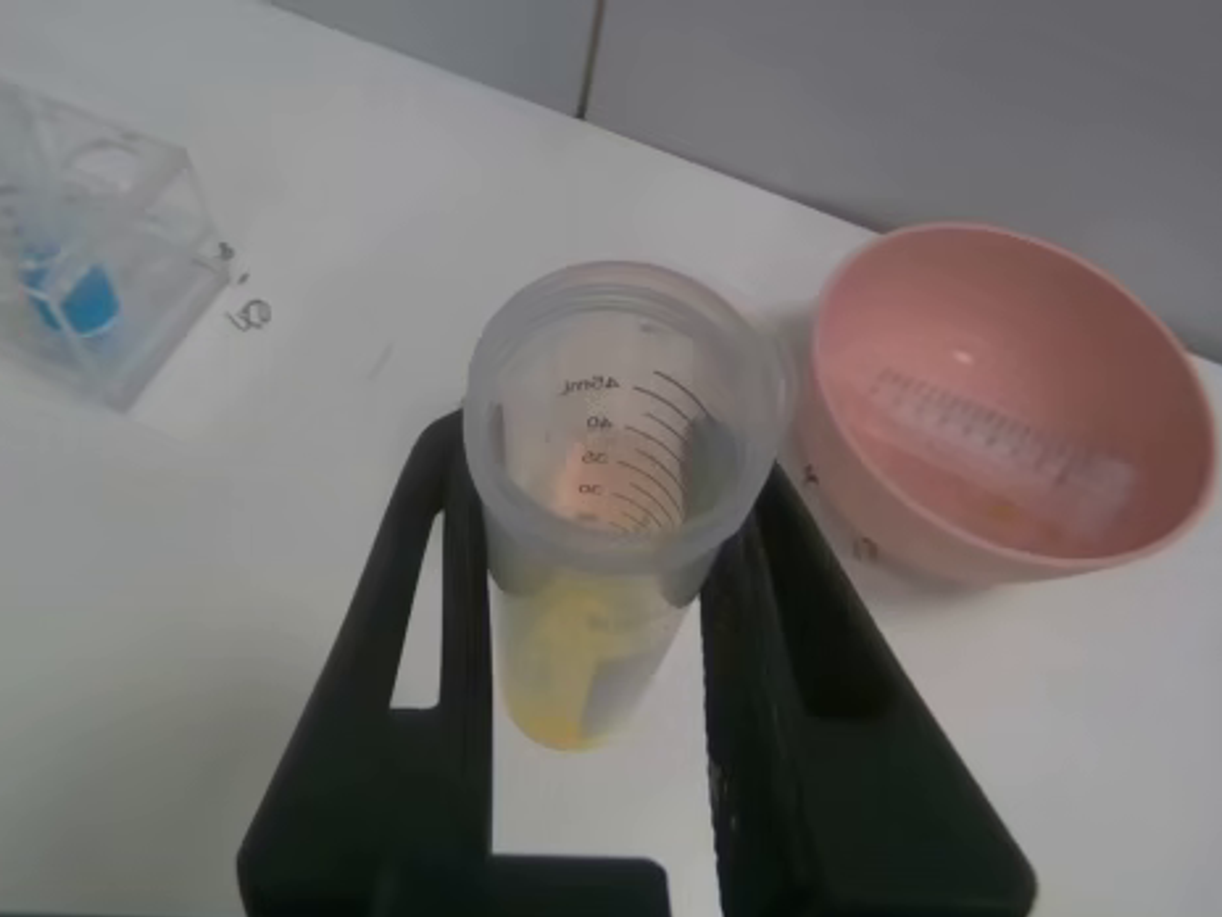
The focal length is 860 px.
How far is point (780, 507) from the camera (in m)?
0.102
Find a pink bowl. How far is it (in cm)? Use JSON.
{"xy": [1007, 425], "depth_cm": 36.6}
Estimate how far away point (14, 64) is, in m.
0.441
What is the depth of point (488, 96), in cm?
46.3
